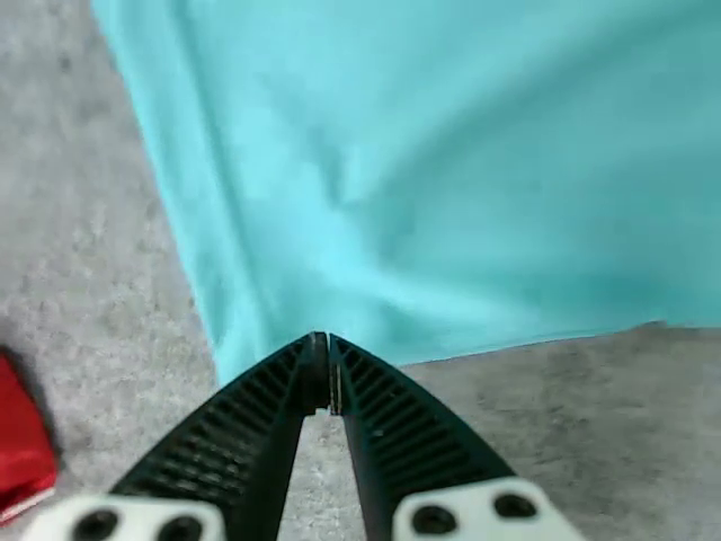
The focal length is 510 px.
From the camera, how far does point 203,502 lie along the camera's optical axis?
0.08 meters

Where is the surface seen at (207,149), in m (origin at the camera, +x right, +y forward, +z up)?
(-0.041, 0.152, 0.034)

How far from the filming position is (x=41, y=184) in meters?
0.16

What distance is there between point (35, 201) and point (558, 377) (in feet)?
0.59

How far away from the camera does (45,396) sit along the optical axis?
18.3cm

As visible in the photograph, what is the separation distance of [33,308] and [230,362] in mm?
67

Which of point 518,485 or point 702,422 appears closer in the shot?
point 518,485

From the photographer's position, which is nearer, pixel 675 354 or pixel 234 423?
pixel 234 423

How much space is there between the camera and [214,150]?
152 mm

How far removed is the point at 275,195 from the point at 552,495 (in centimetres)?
15.6

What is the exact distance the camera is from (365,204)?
0.519ft

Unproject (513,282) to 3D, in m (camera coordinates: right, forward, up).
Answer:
(0.054, 0.167, -0.006)

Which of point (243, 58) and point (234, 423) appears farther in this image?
point (243, 58)

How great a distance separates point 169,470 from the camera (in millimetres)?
84

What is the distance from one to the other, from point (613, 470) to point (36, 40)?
24.0 cm

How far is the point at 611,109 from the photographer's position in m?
0.15

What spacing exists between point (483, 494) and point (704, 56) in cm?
13.9

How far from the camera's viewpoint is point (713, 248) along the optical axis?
0.16 m

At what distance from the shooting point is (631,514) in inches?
8.07

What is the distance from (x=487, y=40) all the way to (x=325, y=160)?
56 mm

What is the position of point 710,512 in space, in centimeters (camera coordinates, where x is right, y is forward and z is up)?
(14.7, 20.6, -10.1)

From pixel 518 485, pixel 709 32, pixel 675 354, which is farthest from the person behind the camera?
pixel 675 354

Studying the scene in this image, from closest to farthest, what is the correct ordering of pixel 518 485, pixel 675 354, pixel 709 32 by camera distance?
pixel 518 485 → pixel 709 32 → pixel 675 354
